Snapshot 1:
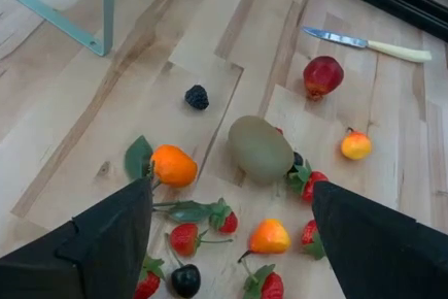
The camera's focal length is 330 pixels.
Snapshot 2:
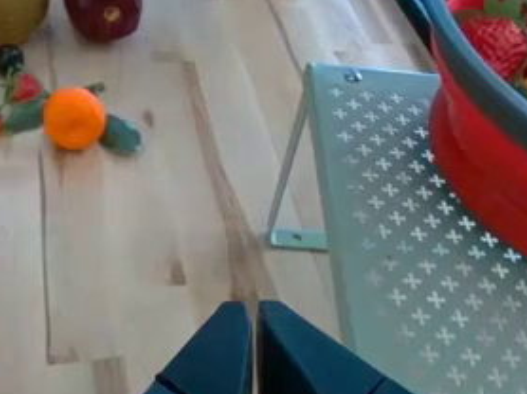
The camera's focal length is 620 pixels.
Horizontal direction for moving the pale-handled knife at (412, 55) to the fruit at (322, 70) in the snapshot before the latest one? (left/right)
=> left
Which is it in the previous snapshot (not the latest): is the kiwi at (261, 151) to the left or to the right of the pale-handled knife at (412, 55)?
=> left
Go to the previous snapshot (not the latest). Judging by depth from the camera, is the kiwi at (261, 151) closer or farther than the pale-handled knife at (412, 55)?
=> closer
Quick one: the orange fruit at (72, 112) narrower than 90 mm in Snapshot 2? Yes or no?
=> yes
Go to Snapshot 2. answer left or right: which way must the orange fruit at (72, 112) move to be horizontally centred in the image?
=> right
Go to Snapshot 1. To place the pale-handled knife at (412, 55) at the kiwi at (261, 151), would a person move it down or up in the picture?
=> down
